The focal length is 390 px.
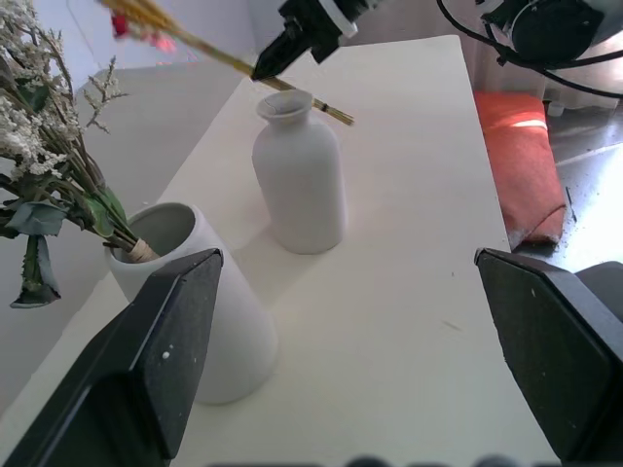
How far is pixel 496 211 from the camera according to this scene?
1.211 ft

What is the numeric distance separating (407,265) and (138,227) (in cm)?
22.1

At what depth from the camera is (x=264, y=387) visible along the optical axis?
0.28m

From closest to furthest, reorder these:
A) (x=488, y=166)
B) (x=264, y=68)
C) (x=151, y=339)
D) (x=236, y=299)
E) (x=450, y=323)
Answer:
(x=151, y=339)
(x=236, y=299)
(x=450, y=323)
(x=264, y=68)
(x=488, y=166)

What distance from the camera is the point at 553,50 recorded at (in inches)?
12.54

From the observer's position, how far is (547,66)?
33.0 centimetres

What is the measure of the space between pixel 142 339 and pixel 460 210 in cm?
36.4

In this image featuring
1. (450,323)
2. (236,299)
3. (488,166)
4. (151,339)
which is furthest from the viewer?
(488,166)

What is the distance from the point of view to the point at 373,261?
0.35m

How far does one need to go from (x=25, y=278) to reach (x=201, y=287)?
0.372 ft

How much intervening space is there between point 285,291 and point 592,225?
130.4 centimetres

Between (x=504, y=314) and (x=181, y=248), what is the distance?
0.526ft

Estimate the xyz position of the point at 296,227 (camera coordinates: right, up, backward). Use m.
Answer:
(-0.013, 0.008, -0.347)

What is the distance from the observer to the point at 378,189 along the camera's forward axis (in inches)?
16.63

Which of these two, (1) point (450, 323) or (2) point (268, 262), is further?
(2) point (268, 262)

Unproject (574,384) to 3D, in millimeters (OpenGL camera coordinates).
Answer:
(46, -26, -66)

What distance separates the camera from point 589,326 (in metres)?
0.06

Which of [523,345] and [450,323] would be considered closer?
[523,345]

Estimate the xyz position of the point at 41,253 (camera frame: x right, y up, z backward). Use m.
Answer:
(-0.112, -0.007, -0.158)

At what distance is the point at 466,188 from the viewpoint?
40.0 cm

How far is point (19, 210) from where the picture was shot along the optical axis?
0.15 metres

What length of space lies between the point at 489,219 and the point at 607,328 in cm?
32.6

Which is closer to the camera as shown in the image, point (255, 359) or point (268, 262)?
point (255, 359)
